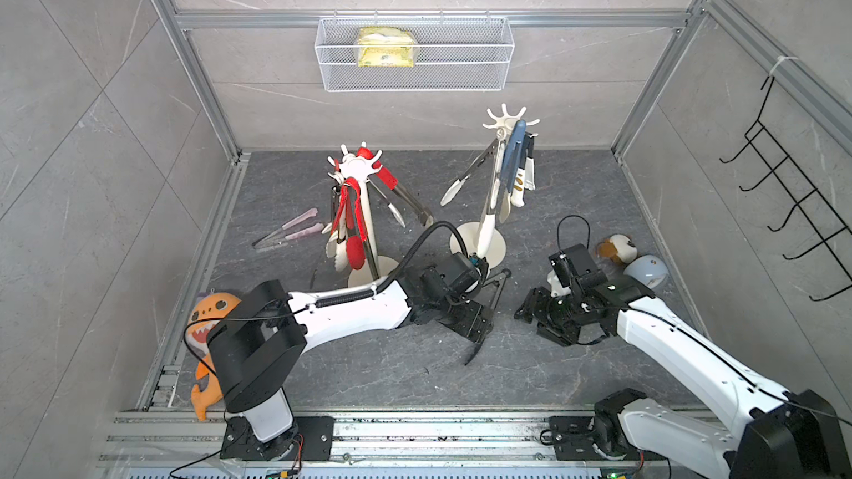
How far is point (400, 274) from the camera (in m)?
0.621
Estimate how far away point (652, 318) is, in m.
0.538
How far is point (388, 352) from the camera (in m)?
0.857
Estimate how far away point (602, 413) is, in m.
0.673
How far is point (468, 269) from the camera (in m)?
0.642
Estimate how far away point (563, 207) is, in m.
1.102
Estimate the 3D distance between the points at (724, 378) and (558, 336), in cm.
30.3
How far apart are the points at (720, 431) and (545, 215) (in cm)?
61.9
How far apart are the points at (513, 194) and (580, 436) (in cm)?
46.2
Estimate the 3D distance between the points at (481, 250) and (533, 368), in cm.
29.6
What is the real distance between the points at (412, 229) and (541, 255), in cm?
32.9
